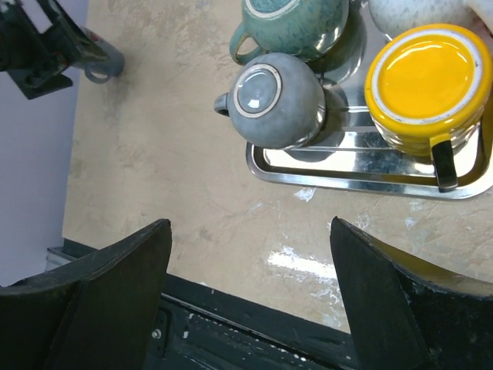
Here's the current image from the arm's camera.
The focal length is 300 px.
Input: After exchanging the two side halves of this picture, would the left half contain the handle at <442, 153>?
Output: yes
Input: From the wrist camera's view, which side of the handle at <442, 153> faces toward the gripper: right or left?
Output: left
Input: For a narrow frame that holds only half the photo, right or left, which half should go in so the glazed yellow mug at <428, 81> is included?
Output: right
